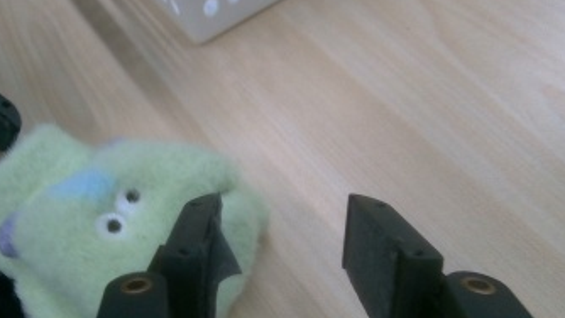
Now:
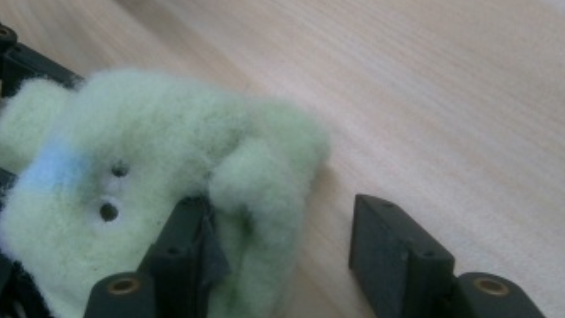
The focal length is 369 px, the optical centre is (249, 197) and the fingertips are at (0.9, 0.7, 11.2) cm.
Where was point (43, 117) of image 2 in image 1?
[52, 156]
